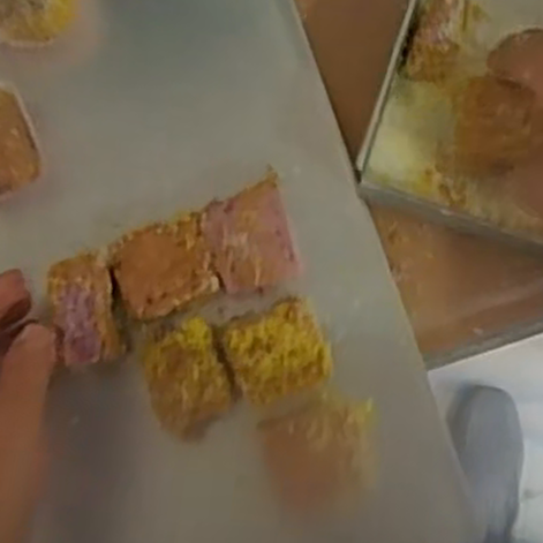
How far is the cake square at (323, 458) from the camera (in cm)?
41.8
